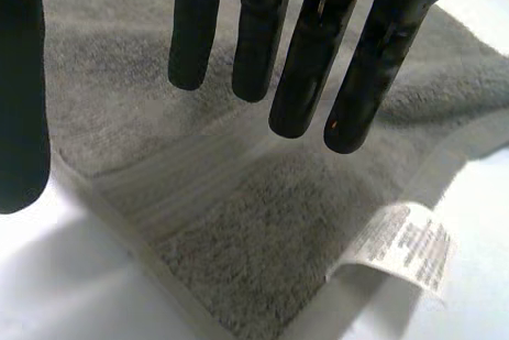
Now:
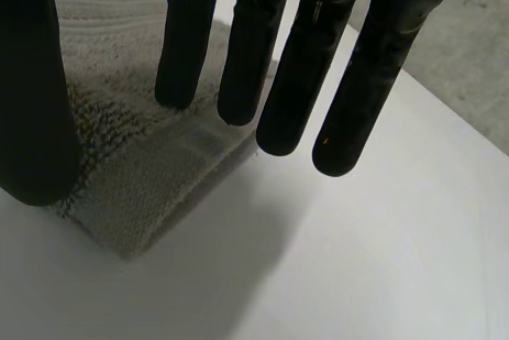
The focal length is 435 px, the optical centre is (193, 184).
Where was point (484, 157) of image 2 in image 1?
out of view
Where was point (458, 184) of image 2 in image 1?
out of view
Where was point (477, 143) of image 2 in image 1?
out of view
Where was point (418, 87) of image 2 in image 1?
out of view
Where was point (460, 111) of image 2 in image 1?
out of view
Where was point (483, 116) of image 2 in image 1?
out of view
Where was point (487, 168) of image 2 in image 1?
out of view
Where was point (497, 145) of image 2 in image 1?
out of view
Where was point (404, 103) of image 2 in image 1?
out of view
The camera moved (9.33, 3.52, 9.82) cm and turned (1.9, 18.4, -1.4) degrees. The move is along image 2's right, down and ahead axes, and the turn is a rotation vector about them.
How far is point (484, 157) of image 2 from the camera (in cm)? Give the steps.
Same point in image 1: out of view, so can't triangulate
Estimated depth: about 48.9 cm
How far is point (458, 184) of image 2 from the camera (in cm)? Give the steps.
Same point in image 1: out of view, so can't triangulate
Estimated depth: about 39.7 cm
